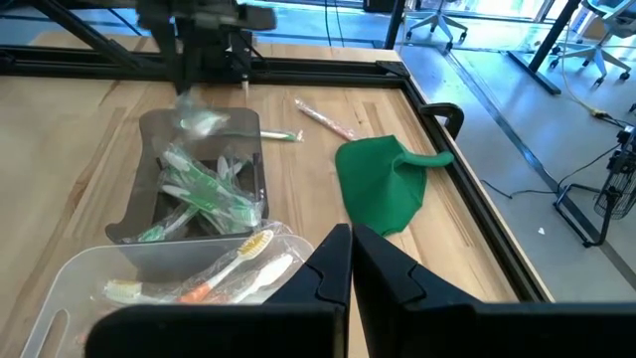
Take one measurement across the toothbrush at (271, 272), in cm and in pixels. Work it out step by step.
Actual size ≈ 4.8 cm
Edge pixels: (243, 300), (289, 255)
Apparent size = √((289 − 243)² + (300 − 255)²) = 64 px
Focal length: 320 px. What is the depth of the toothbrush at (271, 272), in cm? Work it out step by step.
Depth = focal length × actual size ÷ apparent size = 320 × 4.8 ÷ 64 = 24.0 cm
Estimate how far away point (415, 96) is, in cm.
61.7
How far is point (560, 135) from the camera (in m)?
2.303
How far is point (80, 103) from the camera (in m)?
0.508
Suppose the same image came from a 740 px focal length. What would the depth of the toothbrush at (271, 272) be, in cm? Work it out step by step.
Depth = focal length × actual size ÷ apparent size = 740 × 4.8 ÷ 64 = 55.5 cm
